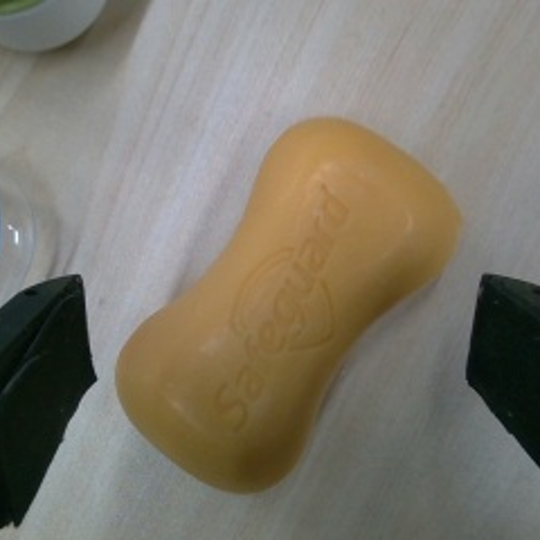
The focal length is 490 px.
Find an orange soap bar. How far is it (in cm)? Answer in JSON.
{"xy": [343, 241], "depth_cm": 10.9}
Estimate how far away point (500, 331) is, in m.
0.090
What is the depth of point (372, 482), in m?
0.135
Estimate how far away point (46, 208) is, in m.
0.144
